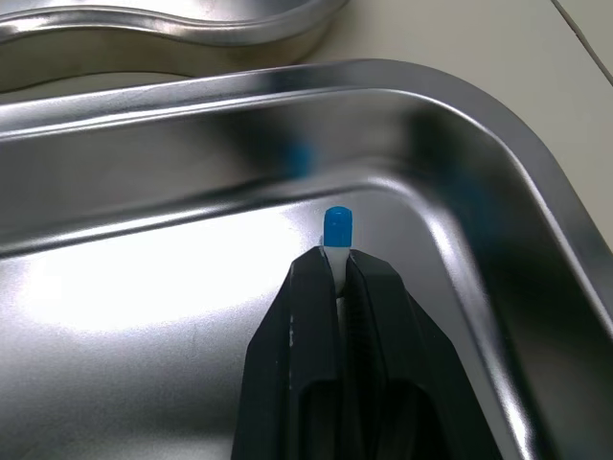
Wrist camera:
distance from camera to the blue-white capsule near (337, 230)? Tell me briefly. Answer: 0.10 metres.
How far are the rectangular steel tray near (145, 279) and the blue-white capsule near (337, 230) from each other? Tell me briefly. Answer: Around 0.05 metres.
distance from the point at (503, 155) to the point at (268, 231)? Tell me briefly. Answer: Just about 0.07 metres.
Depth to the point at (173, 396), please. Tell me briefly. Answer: Maybe 0.09 metres.
